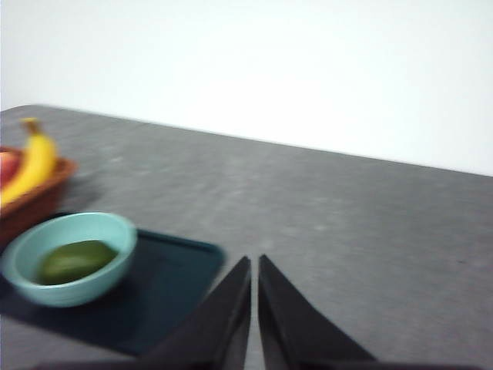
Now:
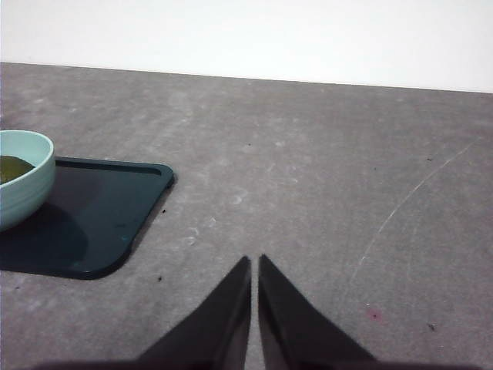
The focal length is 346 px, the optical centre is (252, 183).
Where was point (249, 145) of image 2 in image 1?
[292, 227]
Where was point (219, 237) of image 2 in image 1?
hidden
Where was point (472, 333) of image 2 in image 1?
out of view
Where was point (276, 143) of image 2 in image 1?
[317, 227]
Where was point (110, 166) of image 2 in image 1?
[171, 241]
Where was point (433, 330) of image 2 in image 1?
out of view
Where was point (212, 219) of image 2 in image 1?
hidden
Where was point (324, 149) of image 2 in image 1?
[360, 239]
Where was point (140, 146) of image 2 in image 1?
[197, 219]
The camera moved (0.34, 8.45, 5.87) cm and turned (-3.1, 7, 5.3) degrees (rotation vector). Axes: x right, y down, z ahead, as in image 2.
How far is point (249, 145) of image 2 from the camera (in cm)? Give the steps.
Match in image 1: (292, 227)
Lens distortion: small
Without the rotation = (292, 227) rotated by (3.1, -7, -5.3) degrees = (252, 206)
Parallax in y = 206 - 145 = 61 px
Pixels from centre = 206 - 183 = 23 px
Depth = (focal length * move down - pixels from centre * move ahead) / parallax = (346 * 8.45 - 23 * 5.87) / 61 = (2923.7 - 135.01) / 61 = 2788.69 / 61 = 45.7 cm
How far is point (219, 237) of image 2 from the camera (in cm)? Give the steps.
Match in image 1: hidden, so can't triangulate
Depth by eye ≈ 30.7 cm
